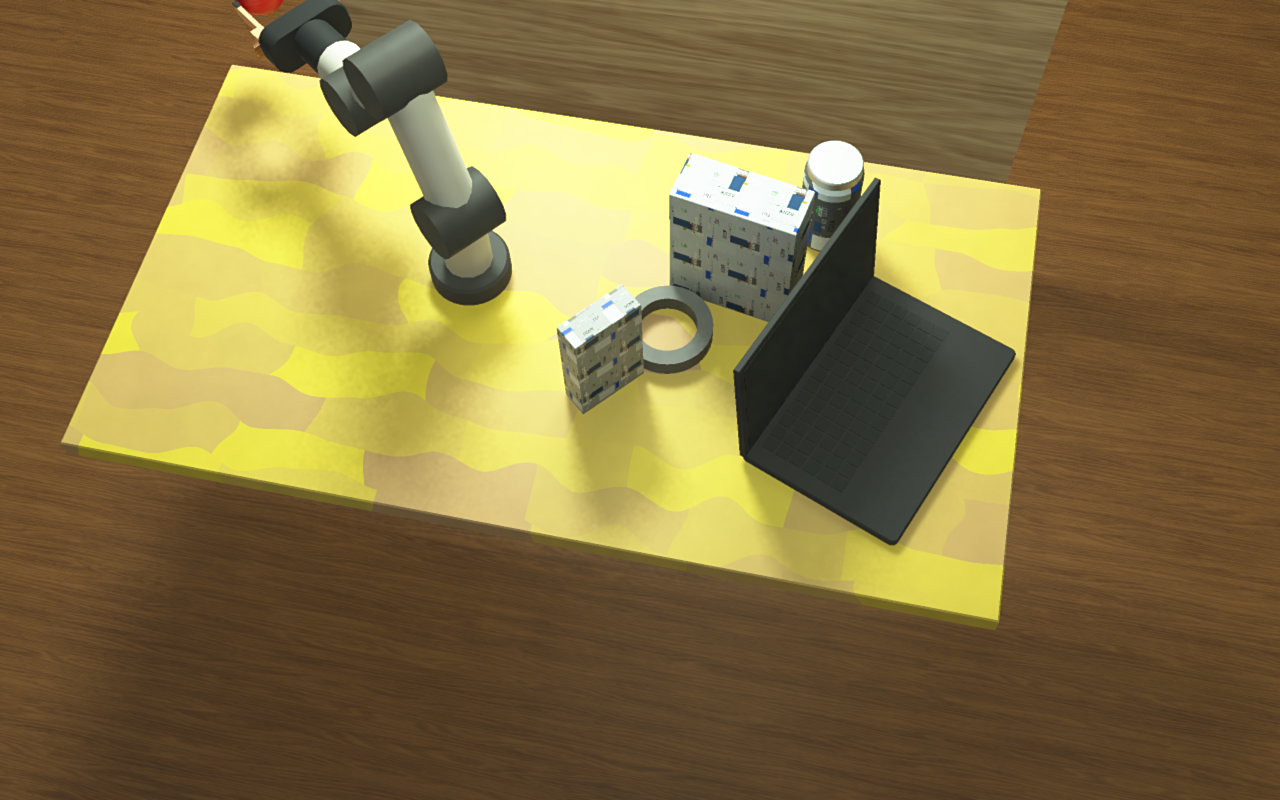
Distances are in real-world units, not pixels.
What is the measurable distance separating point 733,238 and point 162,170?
1.58 m

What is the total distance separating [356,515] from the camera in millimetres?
2442

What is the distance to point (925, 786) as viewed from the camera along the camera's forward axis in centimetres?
220.2

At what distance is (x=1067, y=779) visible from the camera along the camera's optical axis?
2202 millimetres

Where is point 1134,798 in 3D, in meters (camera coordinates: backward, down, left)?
(-2.186, 0.616, -0.764)

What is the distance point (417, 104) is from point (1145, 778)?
4.968 ft

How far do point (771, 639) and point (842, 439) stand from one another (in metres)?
0.71

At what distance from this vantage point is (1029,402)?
8.261ft

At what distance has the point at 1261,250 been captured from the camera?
8.727ft

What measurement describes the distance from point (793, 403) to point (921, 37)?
747mm

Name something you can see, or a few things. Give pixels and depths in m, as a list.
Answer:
- box (601, 348): 1.636 m

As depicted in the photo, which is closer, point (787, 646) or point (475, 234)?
point (475, 234)

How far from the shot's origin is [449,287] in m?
1.79

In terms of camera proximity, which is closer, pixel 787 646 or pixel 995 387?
pixel 995 387

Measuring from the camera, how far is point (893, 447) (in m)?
1.69

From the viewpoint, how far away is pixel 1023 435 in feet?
8.16

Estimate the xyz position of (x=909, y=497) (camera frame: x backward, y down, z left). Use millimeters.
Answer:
(-1660, 114, -316)
